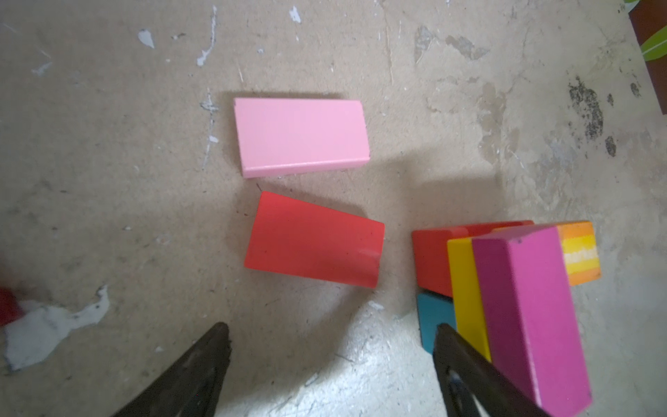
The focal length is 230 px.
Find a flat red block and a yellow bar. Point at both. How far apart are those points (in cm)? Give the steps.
Flat red block: at (313, 240), depth ≈ 10.2 cm
Yellow bar: at (469, 295), depth ≈ 9.7 cm
Offset in the image plane ≈ 6.8 cm
Depth offset = 10.2 - 9.7 = 0.5 cm
Straight-line distance = √(offset in the image plane² + depth offset²) = √(6.8² + 0.5²) = 6.8 cm
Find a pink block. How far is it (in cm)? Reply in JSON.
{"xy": [301, 136], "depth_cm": 10.5}
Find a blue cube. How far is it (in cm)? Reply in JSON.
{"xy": [433, 317], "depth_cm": 12.2}
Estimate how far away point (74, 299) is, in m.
0.08
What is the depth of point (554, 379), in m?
0.08
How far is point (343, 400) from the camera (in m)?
0.11
